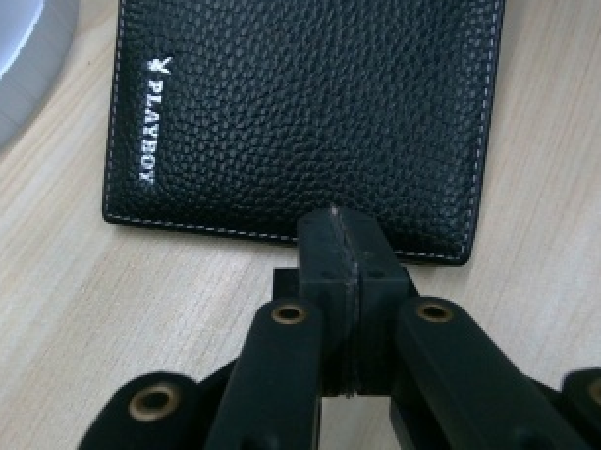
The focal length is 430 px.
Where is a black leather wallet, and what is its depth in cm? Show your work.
Position in the image: (305, 85)
Edges: (114, 81), (487, 123)
Span in pixels = √((487 - 114)² + (123 - 81)²) = 375 px
Real span ≈ 10.3 cm
Depth = focal length · real span / span in pixels = 430 · 10.3 / 375 = 11.8 cm
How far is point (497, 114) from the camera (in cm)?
13.0
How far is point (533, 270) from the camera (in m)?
0.11
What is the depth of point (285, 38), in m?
0.12
